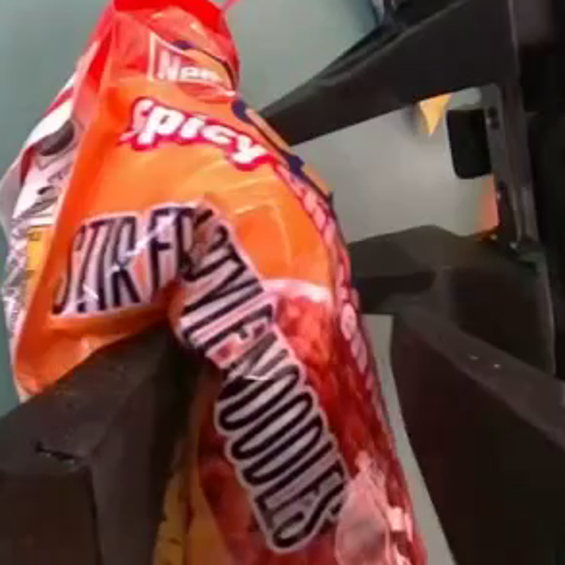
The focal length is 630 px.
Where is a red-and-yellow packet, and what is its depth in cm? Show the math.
Location: (164, 211)
Endpoints: (9, 344), (346, 257)
Apparent size = √((346 − 9)² + (344 − 257)²) = 348 px
Physical size ≈ 4.8 cm
Depth = focal length × physical size ÷ apparent size = 630 × 4.8 ÷ 348 = 8.7 cm
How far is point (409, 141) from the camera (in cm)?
26.8
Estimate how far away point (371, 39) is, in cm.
13.8
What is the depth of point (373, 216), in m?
0.226
